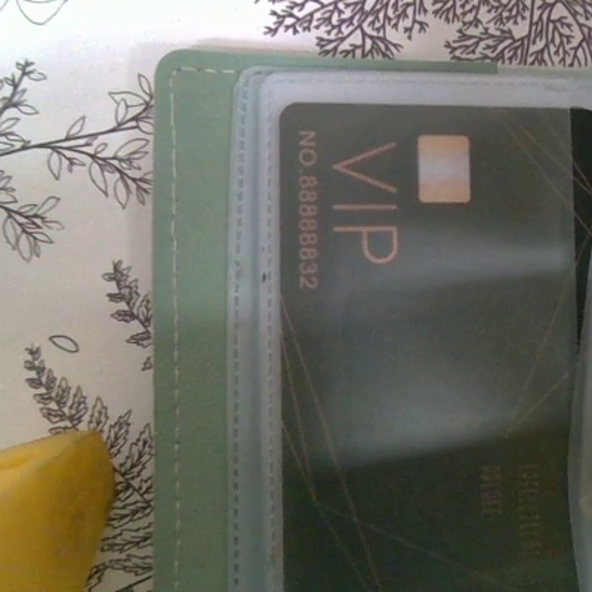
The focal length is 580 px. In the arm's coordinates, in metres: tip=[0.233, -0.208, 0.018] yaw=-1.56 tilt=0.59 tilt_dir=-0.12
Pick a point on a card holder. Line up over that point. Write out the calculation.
Card holder: pixel (384, 505)
Going straight down, the gripper lands at: (395, 454)
Error right in the picture ≈ -0.002 m
Error up in the picture ≈ -0.008 m
Picture right, in the arm's axes = (cos(yaw), sin(yaw)) = (cos(-1.56), sin(-1.56)) = (0.011, -1.000)
Picture up, in the arm's axes = (-sin(yaw), cos(yaw)) = (1.000, 0.011)
Move = error right · picture right + error up · picture up = -0.002 · (0.011, -1.000) + (-0.008) · (1.000, 0.011) = (-0.008, 0.002) m
Target = tip + move = (0.233, -0.208) + (-0.008, 0.002) = (0.225, -0.206) m
Length of the move = √((-0.008)² + 0.002²) = 0.008 m
Lined up to begin with (within 0.02 m)? 0.008 < 0.02, so yes
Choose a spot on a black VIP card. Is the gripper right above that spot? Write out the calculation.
Black VIP card: pixel (435, 224)
Going straight down, the gripper lands at: (395, 454)
Error right in the picture ≈ 0.007 m
Error up in the picture ≈ 0.037 m
Picture right, in the arm's axes = (cos(yaw), sin(yaw)) = (cos(-1.56), sin(-1.56)) = (0.011, -1.000)
Picture up, in the arm's axes = (-sin(yaw), cos(yaw)) = (1.000, 0.011)
Move = error right · picture right + error up · picture up = 0.007 · (0.011, -1.000) + 0.037 · (1.000, 0.011) = (0.037, -0.007) m
Target = tip + move = (0.233, -0.208) + (0.037, -0.007) = (0.270, -0.215) m
Length of the move = √(0.037² + (-0.007)²) = 0.038 m
Lined up (within 0.02 m)? 0.038 ≥ 0.02, so no
